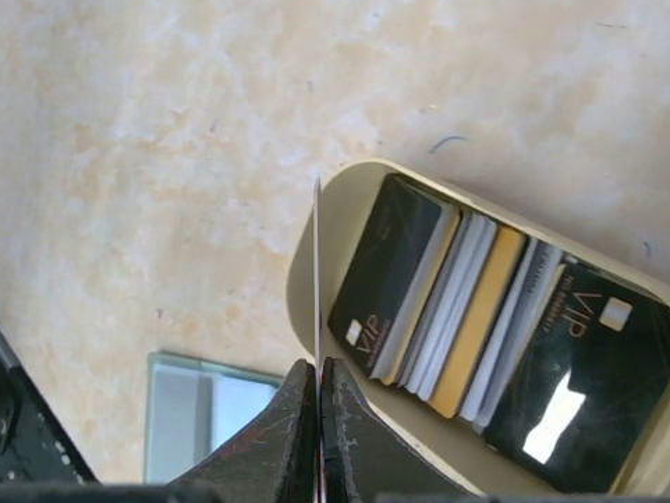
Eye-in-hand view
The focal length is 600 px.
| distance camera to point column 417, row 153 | 31 cm |
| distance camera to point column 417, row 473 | 8 cm |
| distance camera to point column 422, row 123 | 31 cm |
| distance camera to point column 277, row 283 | 37 cm |
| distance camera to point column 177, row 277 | 44 cm |
